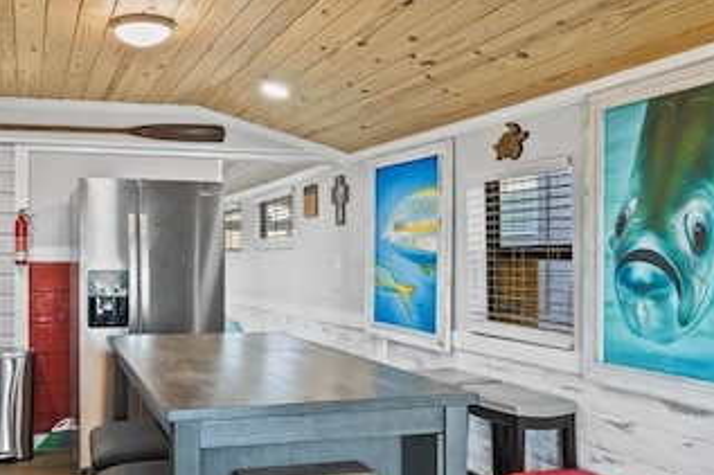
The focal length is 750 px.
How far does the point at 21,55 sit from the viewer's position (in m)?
3.64

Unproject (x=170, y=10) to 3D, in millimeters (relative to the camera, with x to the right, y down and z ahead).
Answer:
(-755, -913, 2971)

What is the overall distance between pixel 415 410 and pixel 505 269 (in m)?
2.25

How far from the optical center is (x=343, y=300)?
232 inches

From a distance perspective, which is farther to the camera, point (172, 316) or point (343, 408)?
point (172, 316)

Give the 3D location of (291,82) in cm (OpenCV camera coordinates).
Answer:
(-37, -84, 412)

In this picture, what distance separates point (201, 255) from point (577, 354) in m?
2.28

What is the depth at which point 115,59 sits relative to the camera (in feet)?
12.6

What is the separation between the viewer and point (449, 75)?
12.0ft

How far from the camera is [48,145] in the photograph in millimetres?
4882

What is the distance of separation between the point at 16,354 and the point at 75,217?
991mm

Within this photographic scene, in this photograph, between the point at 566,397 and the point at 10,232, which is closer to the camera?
the point at 566,397

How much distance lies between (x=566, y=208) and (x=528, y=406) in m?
0.94

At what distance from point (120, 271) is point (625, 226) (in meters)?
2.79

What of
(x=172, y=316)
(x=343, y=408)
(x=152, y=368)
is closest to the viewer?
(x=343, y=408)

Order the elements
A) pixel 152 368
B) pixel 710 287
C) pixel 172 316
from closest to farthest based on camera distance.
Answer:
pixel 152 368 < pixel 710 287 < pixel 172 316

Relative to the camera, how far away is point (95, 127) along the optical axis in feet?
16.5

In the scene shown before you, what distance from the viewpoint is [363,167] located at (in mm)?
5575

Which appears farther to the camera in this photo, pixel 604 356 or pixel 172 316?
pixel 172 316

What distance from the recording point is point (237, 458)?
1981 millimetres

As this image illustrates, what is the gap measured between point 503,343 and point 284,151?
230 centimetres

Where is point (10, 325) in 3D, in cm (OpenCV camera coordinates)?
(-237, 60, 477)

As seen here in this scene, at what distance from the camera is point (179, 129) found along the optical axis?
5.16 meters
